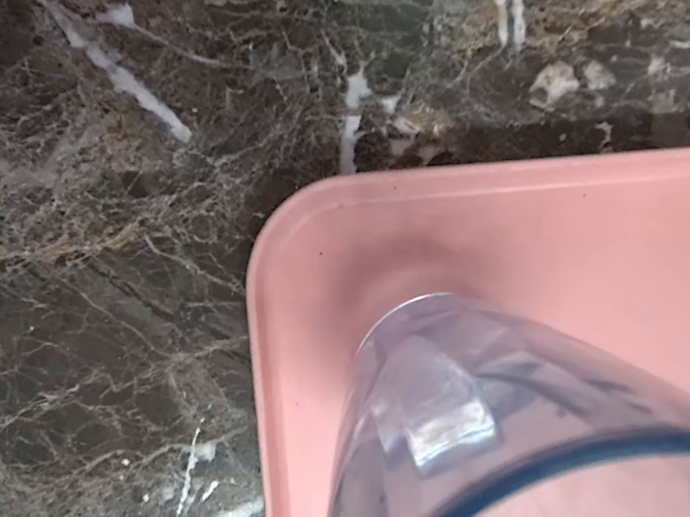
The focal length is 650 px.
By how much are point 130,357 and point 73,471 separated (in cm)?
4.4

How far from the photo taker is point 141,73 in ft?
0.697

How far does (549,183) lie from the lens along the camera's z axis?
0.223 meters

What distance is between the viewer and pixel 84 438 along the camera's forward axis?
224 millimetres

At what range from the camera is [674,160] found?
0.219 metres

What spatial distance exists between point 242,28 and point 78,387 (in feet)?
0.415

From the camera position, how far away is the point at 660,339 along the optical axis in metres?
0.235

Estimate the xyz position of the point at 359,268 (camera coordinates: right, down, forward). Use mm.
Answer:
(4, 3, 220)

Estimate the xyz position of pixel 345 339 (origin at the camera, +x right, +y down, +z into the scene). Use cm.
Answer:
(-0.1, 2.6, 22.4)

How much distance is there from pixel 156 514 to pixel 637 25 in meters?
0.229

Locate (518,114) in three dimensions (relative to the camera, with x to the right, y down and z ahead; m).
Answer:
(0.058, -0.045, 0.225)

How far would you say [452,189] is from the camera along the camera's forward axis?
21.8cm

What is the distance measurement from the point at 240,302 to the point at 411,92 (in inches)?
3.47

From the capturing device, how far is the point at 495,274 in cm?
22.4

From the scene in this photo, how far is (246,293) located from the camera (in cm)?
22.3

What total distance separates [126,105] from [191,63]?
0.025 meters

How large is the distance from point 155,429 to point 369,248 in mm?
95

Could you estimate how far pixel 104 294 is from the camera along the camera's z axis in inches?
8.64
